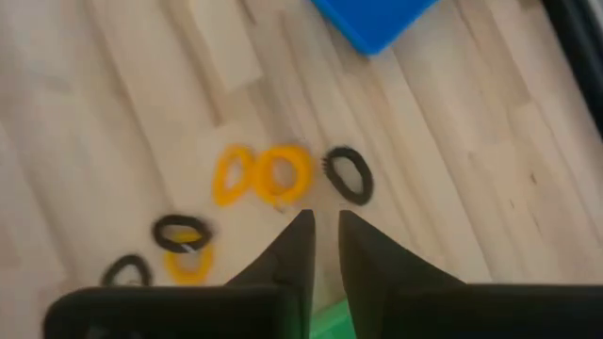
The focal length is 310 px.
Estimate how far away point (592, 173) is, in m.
0.270
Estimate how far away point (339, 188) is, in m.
0.284
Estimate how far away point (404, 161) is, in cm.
28.4
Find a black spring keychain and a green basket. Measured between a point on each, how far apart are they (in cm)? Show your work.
Black spring keychain: pixel (356, 198), depth ≈ 28.3 cm
Green basket: pixel (335, 314), depth ≈ 26.5 cm
Difference across the image ≈ 10.2 cm
Depth difference = 28.3 − 26.5 = 1.8 cm
Total distance = √(difference across the image² + depth difference²) = √(10.2² + 1.8²) = 10.4 cm
